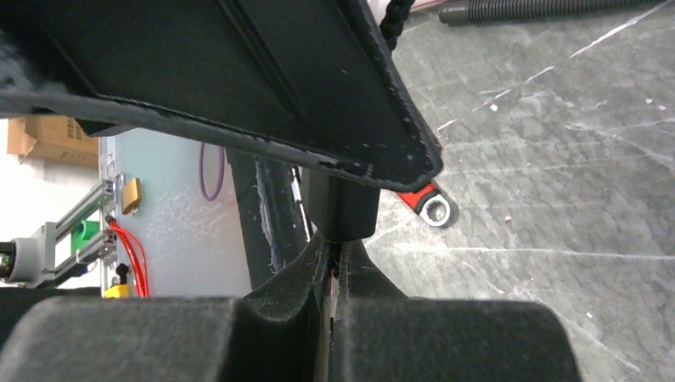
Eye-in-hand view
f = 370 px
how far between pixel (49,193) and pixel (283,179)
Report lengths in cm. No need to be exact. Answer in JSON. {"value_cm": 283}
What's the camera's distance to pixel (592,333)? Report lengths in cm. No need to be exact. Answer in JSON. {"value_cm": 28}
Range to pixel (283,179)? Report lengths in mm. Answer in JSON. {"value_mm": 521}
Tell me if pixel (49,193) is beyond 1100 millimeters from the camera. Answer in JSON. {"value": true}
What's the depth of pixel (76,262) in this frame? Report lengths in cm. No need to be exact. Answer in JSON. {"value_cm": 86}
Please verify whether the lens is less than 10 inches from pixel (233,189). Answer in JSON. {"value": false}
